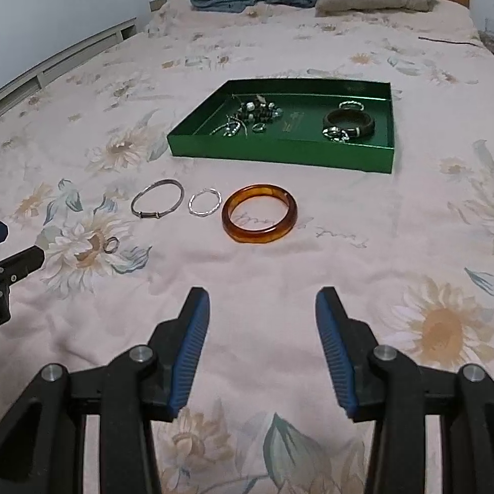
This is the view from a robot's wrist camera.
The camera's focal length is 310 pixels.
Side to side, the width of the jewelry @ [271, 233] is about 76 mm.
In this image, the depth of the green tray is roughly 352 mm.
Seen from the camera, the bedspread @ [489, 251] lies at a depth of 232 mm.
